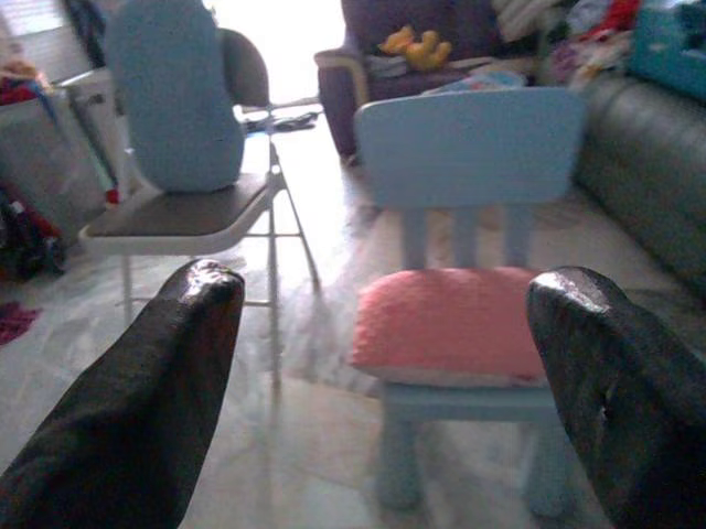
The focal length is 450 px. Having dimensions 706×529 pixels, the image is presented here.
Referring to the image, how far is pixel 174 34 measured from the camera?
95.2 cm

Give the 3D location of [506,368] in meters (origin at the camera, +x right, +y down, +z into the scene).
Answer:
(0.205, 0.147, 0.623)

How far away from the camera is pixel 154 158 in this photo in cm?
104.4

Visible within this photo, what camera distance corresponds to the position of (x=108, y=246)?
3.020ft

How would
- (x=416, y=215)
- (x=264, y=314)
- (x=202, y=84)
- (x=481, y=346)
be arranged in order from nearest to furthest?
(x=481, y=346) → (x=416, y=215) → (x=202, y=84) → (x=264, y=314)

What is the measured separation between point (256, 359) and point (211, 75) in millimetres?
680

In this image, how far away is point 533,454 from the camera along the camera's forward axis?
0.735 metres

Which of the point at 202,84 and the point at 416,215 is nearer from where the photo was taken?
the point at 416,215

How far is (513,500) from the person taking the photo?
31.87 inches

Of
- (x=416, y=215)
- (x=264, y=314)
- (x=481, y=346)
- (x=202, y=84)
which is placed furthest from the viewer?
(x=264, y=314)

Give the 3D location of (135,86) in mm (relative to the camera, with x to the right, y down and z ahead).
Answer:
(-499, -393, 996)

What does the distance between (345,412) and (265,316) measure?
0.411 meters

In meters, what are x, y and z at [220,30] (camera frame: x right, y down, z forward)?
(-0.307, -0.516, 0.991)

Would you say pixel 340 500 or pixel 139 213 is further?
pixel 139 213

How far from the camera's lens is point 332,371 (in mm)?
1087

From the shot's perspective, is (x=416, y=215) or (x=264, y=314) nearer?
(x=416, y=215)

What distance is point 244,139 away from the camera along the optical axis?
106.3 cm

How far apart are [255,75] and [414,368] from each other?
75.6 cm

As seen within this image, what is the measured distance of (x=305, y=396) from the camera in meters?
1.034

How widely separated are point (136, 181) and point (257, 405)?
0.651 metres

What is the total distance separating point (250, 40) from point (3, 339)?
44.36 inches

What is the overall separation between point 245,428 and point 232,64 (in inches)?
32.10

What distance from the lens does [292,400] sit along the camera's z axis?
102.8 cm
